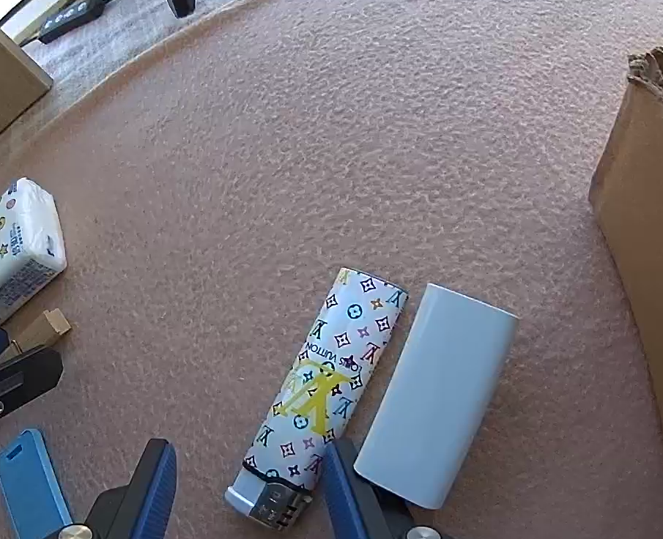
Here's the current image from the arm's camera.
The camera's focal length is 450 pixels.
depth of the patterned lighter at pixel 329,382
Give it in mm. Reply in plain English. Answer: Roughly 127 millimeters from the viewpoint.
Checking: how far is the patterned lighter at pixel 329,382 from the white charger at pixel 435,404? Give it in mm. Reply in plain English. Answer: Just about 40 millimeters.
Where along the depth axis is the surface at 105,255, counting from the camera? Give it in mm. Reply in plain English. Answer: Estimated at 182 millimeters.
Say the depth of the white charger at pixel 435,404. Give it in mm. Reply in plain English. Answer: Somewhere near 95 millimeters.
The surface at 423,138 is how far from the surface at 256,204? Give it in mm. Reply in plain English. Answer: Best guess: 67 millimeters.
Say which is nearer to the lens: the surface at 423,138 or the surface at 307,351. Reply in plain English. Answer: The surface at 307,351 is closest.
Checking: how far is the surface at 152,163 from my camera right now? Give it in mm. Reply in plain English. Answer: Maybe 193 millimeters.
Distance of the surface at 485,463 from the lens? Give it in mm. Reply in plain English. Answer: The surface at 485,463 sits about 117 millimeters away.
